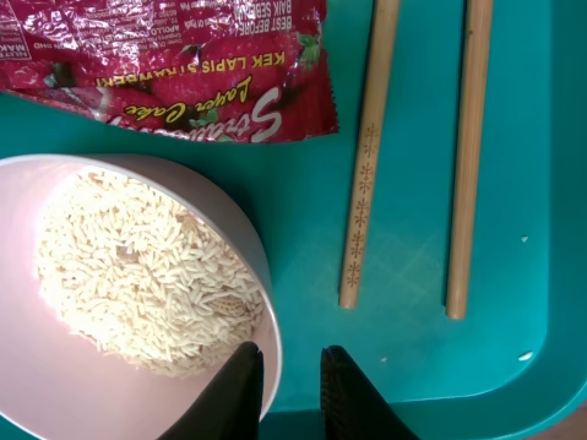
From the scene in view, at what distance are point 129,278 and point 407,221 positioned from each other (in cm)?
10.9

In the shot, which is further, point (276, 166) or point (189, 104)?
point (276, 166)

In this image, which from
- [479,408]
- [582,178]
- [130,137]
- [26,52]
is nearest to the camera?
[26,52]

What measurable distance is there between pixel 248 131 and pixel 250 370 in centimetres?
6.6

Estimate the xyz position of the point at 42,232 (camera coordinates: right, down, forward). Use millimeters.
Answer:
(-97, 5, 152)

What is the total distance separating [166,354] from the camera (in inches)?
6.57

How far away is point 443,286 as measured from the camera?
157 mm

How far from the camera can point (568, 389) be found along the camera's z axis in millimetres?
156

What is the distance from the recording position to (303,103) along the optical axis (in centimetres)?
11.1

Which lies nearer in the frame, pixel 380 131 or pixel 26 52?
pixel 26 52

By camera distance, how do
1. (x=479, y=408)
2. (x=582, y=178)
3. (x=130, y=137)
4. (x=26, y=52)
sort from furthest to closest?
1. (x=479, y=408)
2. (x=130, y=137)
3. (x=582, y=178)
4. (x=26, y=52)

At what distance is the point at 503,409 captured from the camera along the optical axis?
169 mm

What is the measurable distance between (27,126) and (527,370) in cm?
22.5

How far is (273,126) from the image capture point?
0.115m

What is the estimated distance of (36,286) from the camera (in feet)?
0.519

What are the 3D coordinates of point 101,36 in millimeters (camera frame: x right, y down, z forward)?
(-54, -52, 111)

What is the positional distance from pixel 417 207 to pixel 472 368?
0.262ft

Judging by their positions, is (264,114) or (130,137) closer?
(264,114)

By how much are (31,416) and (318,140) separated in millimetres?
147

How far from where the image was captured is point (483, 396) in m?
0.175

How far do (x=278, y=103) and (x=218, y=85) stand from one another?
21mm

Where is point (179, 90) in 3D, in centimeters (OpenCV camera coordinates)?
(-3.5, -3.9, 12.1)

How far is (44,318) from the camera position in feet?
0.528
